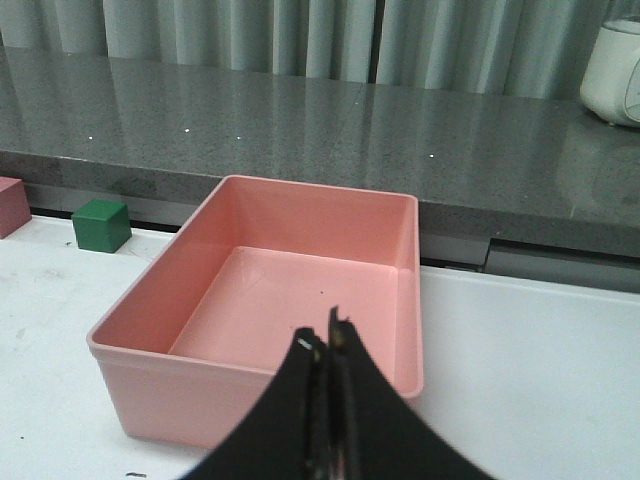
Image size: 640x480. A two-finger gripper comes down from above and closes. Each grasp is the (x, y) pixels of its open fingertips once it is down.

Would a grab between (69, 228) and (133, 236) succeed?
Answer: Yes

